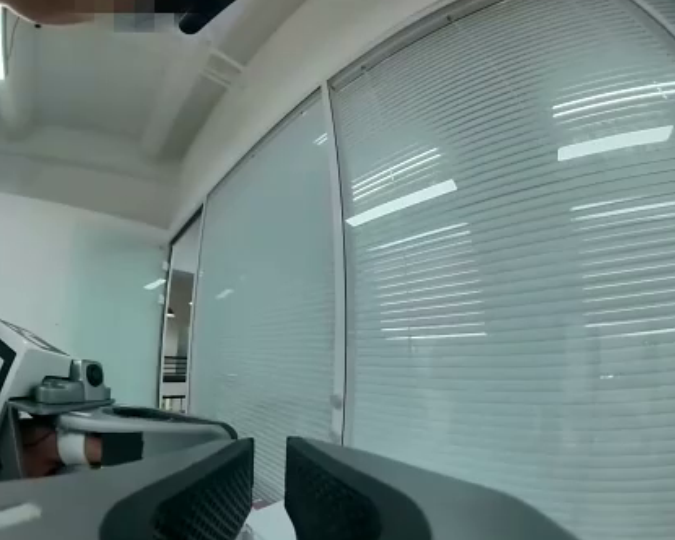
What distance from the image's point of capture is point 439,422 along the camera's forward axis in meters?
0.493

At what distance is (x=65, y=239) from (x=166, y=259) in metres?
1.055

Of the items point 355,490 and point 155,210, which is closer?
point 355,490

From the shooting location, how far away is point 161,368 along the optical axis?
189.0 centimetres

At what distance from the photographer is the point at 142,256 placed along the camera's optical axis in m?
2.025

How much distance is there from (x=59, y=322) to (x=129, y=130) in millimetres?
2170

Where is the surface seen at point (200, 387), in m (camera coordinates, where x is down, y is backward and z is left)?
(0.710, -1.222, 0.823)

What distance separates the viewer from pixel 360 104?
2.965ft

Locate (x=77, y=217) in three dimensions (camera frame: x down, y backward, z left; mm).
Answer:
(-682, -1592, 2440)

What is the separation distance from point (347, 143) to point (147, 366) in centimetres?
250.5

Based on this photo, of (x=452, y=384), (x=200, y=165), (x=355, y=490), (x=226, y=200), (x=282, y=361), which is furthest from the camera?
(x=200, y=165)

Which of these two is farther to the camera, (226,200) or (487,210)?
(226,200)

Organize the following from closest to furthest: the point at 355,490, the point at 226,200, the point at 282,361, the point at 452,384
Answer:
the point at 355,490 < the point at 452,384 < the point at 282,361 < the point at 226,200

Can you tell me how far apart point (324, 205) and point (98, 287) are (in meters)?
2.304

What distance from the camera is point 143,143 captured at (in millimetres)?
2161

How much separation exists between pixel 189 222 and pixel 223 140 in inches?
30.77

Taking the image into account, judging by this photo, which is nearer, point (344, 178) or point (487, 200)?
point (487, 200)

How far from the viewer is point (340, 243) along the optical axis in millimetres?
793

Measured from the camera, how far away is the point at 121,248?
1.878 metres

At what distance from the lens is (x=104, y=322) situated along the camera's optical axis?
160.1 centimetres

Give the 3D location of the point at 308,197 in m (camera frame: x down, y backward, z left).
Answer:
(-0.280, -0.950, 0.105)

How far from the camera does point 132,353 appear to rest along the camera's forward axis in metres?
1.731

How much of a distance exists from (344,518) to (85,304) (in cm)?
270.5
